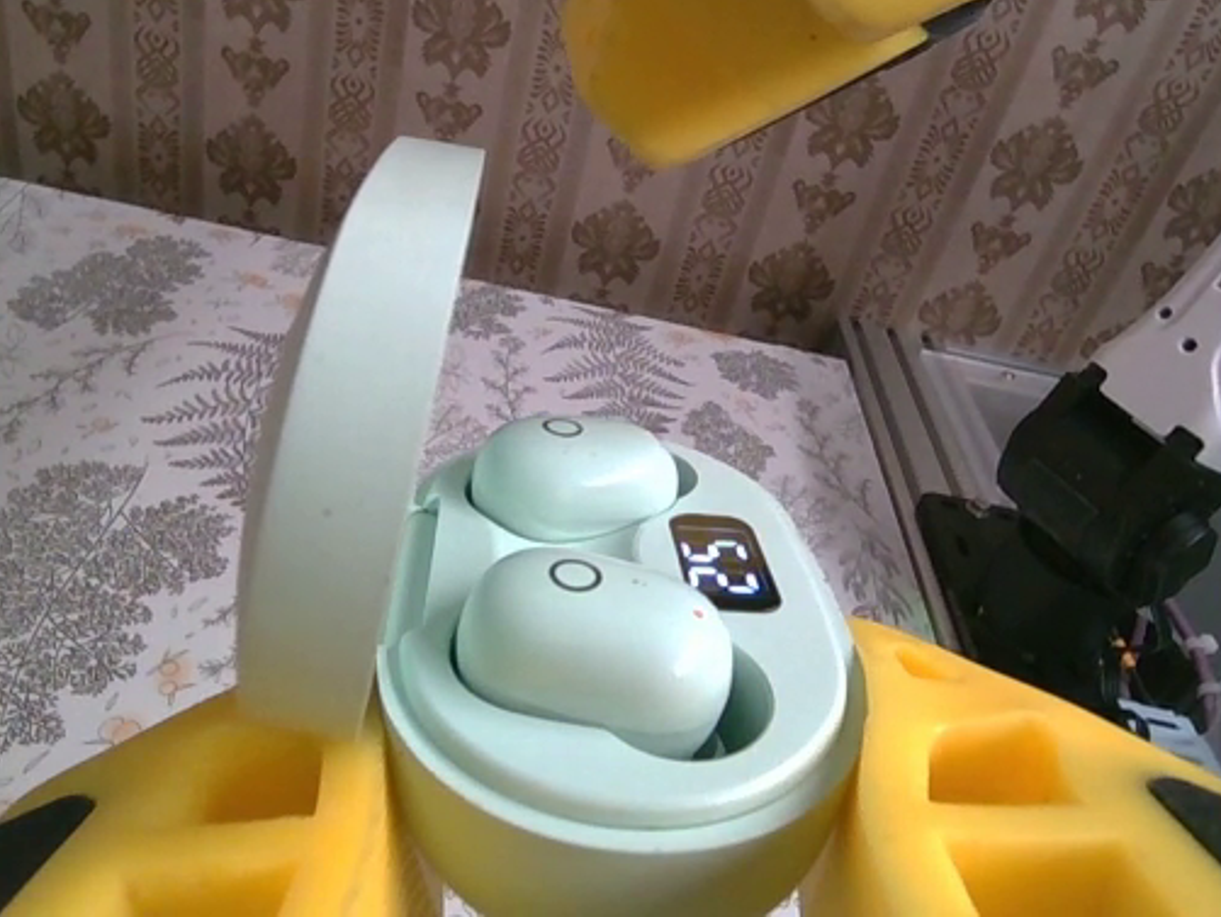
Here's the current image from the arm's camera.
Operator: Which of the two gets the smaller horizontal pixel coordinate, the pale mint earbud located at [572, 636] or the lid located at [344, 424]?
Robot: the lid
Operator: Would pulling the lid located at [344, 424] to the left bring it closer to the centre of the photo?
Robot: no
